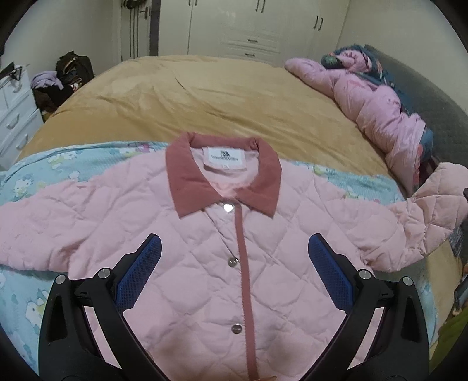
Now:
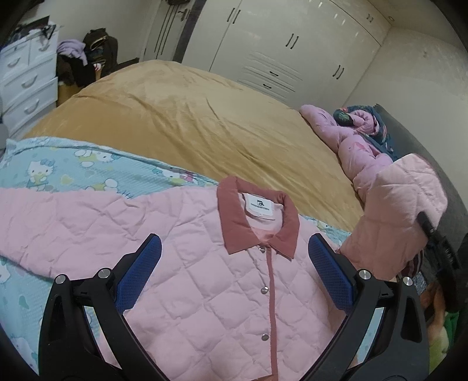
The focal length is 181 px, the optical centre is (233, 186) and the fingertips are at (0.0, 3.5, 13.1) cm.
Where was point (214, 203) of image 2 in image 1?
[162, 164]
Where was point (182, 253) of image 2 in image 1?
[125, 224]
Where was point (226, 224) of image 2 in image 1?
[174, 184]
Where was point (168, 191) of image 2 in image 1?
[118, 165]
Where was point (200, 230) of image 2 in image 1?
[144, 196]
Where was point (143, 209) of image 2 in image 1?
[90, 187]
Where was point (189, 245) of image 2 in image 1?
[132, 214]
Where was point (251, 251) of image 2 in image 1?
[210, 210]
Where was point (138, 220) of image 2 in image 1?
[85, 199]
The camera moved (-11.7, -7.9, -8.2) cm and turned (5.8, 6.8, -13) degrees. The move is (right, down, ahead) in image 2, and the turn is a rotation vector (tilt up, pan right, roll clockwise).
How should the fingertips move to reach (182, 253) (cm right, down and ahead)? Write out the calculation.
Match in image 1: (125, 224)
Lens distortion: too large to triangulate
Estimated depth ≈ 29.6 cm
Right of the camera ≈ -9.1 cm
Down from the camera ≈ 11.8 cm
Offset = (right, down, depth) - fingertips = (-9.1, 11.8, 29.6) - (0.0, 3.5, 13.1) = (-9.1, 8.3, 16.5) cm
Between the fingers? no
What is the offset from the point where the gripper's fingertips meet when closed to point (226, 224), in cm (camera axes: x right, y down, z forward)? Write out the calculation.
Match in image 1: (174, 184)
Lens distortion: small
Without the rotation = (174, 184) rotated by (-5.8, -6.8, 13) degrees = (149, 186)
Parallax in x = 149 - 226 = -77 px
Pixels from centre = 149 - 233 = -84 px
Depth = (focal length · move right - pixels from centre · move ahead) / parallax = (181 · (-11.7) - (-84) · (-8.2)) / (-77) = (-2117.7 - 688.8) / (-77) = -2806.5 / (-77) = 36.4 cm
Right of the camera ≈ -1.6 cm
Down from the camera ≈ 7.8 cm
Offset = (right, down, depth) - fingertips = (-1.6, 7.8, 36.4) - (0.0, 3.5, 13.1) = (-1.6, 4.3, 23.3) cm
Between the fingers? no
